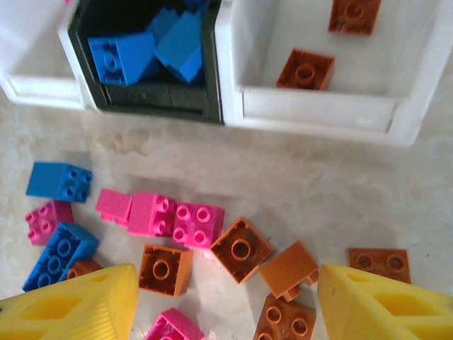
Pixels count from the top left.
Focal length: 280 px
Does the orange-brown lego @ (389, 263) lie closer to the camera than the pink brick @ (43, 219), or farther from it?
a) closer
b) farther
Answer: a
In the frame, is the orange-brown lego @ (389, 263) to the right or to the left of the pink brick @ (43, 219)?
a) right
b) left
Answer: a
